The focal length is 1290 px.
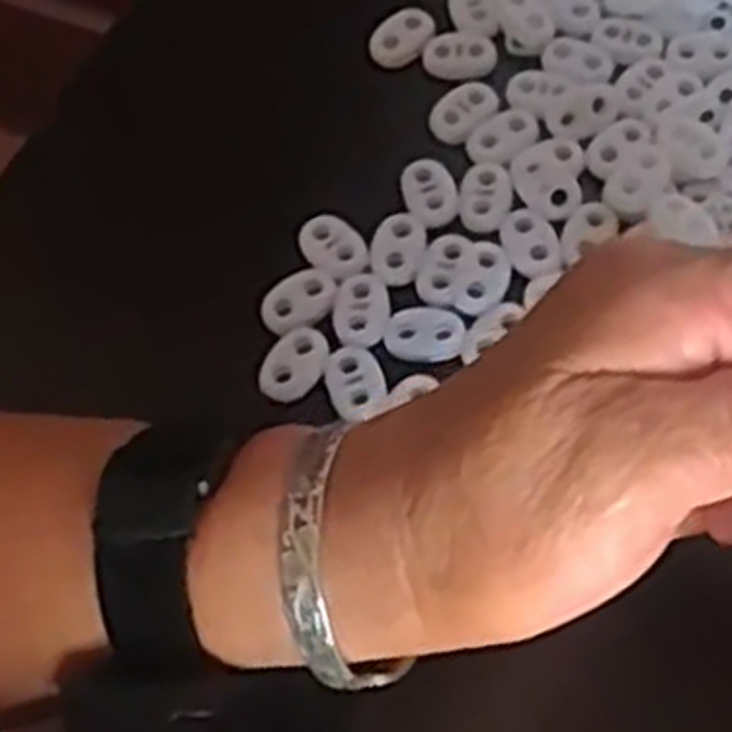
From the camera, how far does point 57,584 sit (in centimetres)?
26.6

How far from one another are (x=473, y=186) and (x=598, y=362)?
0.16 meters

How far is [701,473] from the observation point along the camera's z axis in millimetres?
219

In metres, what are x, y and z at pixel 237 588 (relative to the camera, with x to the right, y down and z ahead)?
(-0.024, 0.043, 0.251)

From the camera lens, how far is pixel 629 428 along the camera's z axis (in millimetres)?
217

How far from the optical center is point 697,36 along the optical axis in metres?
0.39

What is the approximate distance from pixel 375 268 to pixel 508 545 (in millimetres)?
157

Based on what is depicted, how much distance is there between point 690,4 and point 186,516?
0.778 feet

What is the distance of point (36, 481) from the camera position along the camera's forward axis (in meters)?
0.27

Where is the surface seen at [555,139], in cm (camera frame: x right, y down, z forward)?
(5.6, -6.7, 37.8)

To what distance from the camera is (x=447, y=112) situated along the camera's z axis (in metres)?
0.38

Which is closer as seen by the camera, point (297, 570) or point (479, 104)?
point (297, 570)

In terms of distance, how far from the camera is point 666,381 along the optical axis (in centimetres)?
22.5

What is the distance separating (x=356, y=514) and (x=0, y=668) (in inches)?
3.47

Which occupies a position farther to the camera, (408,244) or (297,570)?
(408,244)

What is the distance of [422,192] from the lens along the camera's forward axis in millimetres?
376

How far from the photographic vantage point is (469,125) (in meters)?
0.38

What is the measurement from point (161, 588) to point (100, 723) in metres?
0.03

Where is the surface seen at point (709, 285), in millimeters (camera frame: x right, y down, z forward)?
(62, -14, 227)

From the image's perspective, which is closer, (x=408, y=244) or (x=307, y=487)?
(x=307, y=487)

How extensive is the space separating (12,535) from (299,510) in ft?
0.20
